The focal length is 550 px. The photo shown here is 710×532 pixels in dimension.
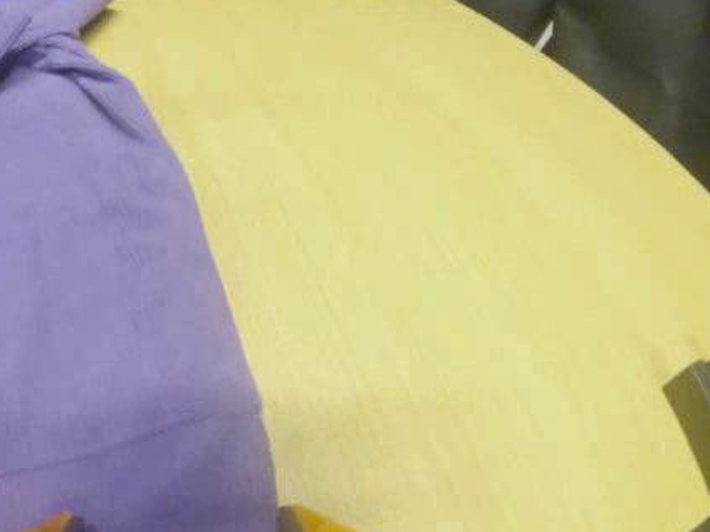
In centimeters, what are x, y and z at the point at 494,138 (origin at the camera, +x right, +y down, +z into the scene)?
(9.5, -9.2, 33.7)

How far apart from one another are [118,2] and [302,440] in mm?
467

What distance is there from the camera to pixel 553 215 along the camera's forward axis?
290 mm

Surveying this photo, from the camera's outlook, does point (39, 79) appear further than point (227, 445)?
Yes

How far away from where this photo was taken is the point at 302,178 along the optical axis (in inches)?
10.15

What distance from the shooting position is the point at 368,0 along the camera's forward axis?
0.515 meters

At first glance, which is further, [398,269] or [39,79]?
[39,79]

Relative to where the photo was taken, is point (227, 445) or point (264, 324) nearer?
point (227, 445)

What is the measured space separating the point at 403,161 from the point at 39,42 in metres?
0.251

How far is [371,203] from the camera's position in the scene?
10.05 inches

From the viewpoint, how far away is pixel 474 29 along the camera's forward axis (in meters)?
0.513

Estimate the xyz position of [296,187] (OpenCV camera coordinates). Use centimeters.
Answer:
(-2.6, -4.2, 25.2)

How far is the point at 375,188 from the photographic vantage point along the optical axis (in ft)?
0.867

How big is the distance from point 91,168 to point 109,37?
0.208 m

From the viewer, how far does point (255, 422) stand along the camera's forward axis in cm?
15.8

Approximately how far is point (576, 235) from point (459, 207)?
73 mm

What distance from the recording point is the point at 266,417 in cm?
16.5

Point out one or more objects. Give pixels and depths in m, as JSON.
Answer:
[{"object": "bench", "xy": [521, 244], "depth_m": 0.263}]
